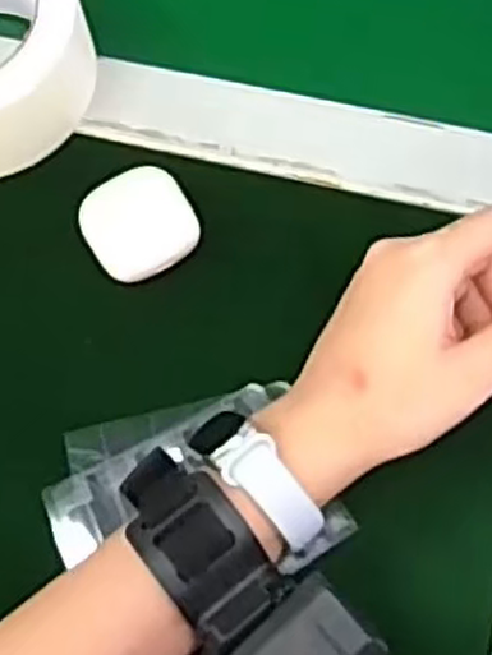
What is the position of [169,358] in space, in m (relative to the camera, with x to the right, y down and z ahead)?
(-0.035, 0.014, 0.463)

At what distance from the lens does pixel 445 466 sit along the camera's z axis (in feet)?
1.334

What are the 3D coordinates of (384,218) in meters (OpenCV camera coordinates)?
(0.062, -0.049, 0.446)

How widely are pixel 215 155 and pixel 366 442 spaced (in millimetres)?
160

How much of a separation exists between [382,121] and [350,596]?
0.216 meters

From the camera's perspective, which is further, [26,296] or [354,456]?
[26,296]

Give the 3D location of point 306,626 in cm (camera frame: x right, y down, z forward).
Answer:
(2.0, 10.1, 34.5)

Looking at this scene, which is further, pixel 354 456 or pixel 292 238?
pixel 292 238

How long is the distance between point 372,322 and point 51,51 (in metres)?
0.187

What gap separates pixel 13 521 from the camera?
46.8 cm

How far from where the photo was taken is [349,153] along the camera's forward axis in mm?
452

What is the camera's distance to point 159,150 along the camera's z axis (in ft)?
1.508

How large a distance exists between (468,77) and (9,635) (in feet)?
2.145

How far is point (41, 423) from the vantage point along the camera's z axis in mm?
475

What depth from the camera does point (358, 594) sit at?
395mm

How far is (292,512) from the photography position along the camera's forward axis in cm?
36.1

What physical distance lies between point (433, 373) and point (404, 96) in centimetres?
57.0

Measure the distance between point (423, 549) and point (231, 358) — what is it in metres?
0.122

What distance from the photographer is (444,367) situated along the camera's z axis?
37.1cm

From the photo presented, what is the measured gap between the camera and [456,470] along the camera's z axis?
40.6 cm
